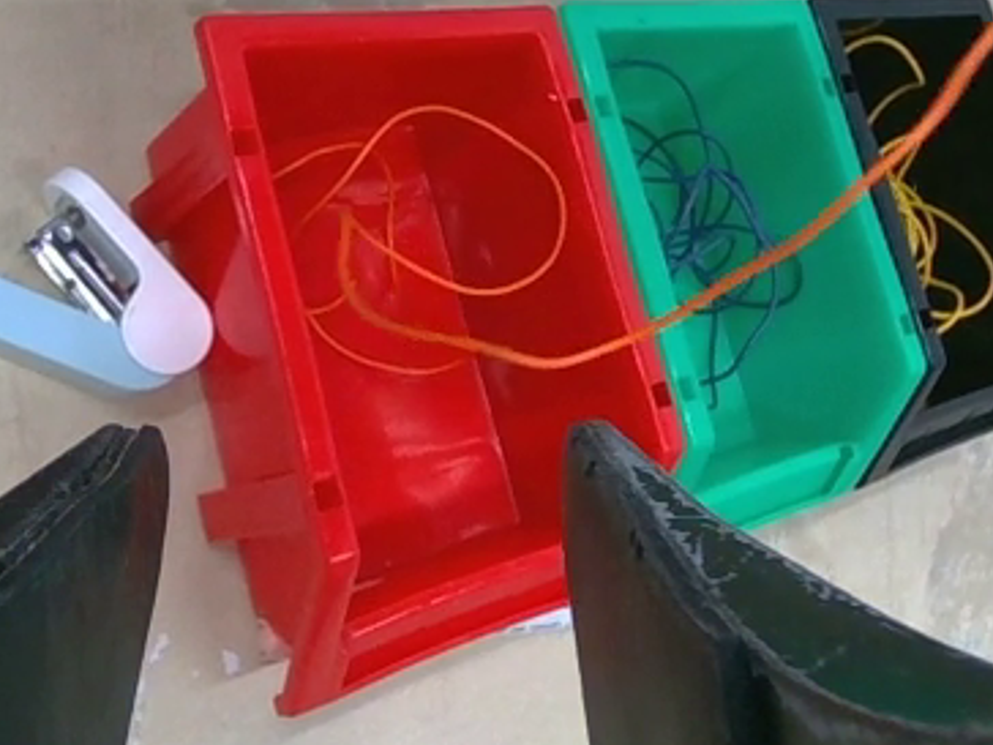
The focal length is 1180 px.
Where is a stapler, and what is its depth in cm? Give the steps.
Position in the image: (118, 334)
Opposite edges: (37, 366), (149, 243)
Span in the image = √((149 - 37)² + (366 - 243)²) = 166 px
Real span ≈ 4.5 cm
Depth = focal length × real span / span in the image = 1180 × 4.5 / 166 = 32.0 cm
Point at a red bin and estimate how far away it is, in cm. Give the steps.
Position in the image: (383, 506)
Opposite edges: (305, 17), (490, 632)
Span in the image = √((490 - 305)² + (632 - 17)²) = 642 px
Real span ≈ 18.5 cm
Depth = focal length × real span / span in the image = 1180 × 18.5 / 642 = 34.0 cm
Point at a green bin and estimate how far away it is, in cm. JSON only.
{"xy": [792, 424], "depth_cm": 44.8}
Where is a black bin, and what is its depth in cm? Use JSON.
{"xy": [977, 173], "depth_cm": 50.1}
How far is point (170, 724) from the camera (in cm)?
32.4
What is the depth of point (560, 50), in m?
0.359
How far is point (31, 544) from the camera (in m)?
0.098
